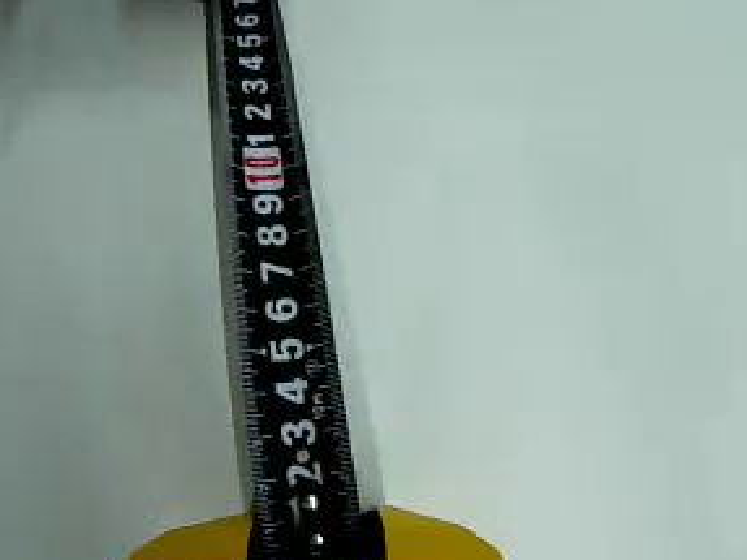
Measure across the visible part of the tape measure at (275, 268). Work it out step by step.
Actual size ≈ 2.2 cm
Opposite edges: (227, 274), (321, 264)
Size in pixels = √((321 - 227)² + (274 - 264)²) = 95 px
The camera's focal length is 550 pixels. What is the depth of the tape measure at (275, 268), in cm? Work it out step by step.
Depth = focal length · actual size / size in pixels = 550 · 2.2 / 95 = 12.7 cm
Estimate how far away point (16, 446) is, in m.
0.136
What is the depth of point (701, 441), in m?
0.128
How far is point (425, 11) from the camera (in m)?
0.183
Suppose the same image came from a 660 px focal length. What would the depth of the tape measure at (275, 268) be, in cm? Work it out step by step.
Depth = focal length · actual size / size in pixels = 660 · 2.2 / 95 = 15.3 cm
